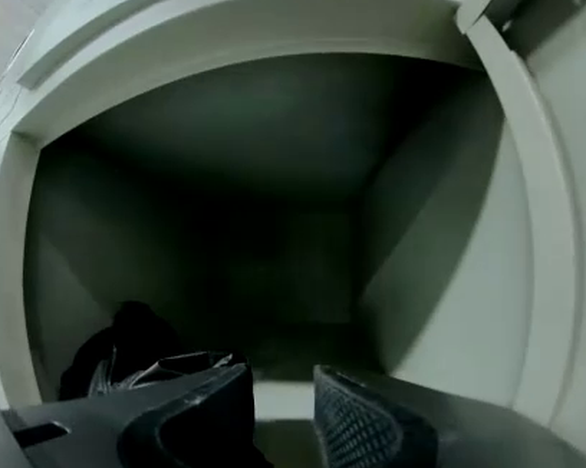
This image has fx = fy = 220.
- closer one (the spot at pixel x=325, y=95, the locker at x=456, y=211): locker at x=456, y=211
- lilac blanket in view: no
